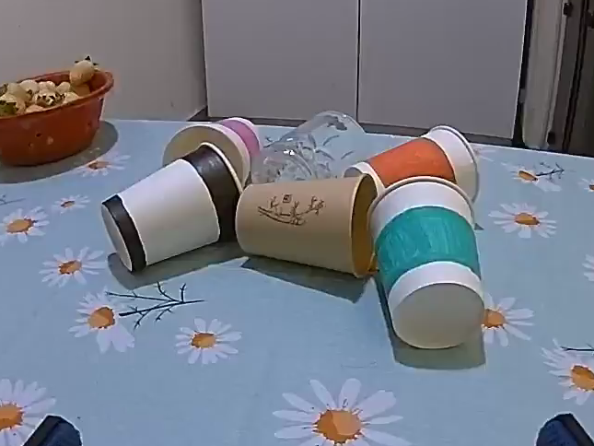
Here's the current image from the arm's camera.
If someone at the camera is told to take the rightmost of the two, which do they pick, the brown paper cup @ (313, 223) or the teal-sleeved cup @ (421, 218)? The teal-sleeved cup
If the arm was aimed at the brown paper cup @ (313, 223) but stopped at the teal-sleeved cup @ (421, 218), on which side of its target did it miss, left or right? Right
